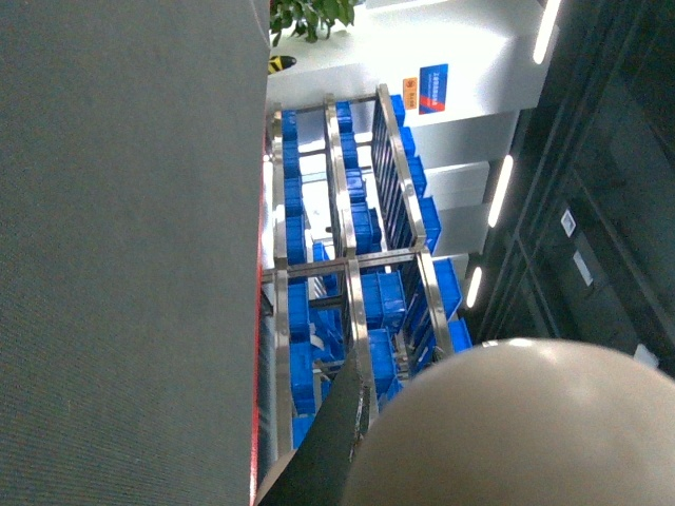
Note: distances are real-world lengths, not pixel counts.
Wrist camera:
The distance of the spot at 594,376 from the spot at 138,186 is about 39.0 cm.
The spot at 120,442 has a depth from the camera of 29.5 cm.
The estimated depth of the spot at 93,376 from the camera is 27.8 cm.
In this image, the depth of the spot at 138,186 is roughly 37.7 cm.
